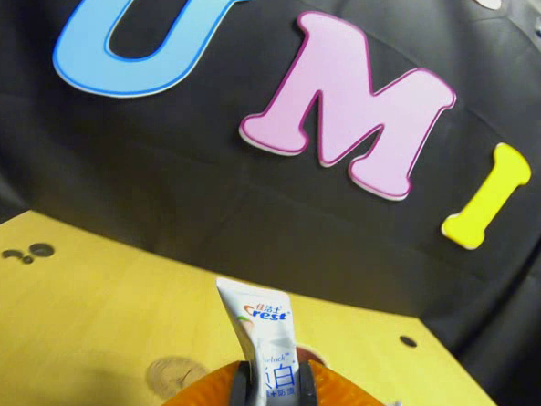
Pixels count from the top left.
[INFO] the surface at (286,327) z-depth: 0.123 metres
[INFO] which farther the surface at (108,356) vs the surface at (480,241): The surface at (480,241)
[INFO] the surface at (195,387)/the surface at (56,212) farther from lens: The surface at (56,212)
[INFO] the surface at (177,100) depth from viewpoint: 0.431 metres
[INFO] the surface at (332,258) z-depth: 0.596 metres
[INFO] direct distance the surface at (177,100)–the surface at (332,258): 0.458 metres
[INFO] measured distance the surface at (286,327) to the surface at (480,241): 0.731 metres
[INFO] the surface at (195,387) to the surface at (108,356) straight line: 0.298 metres
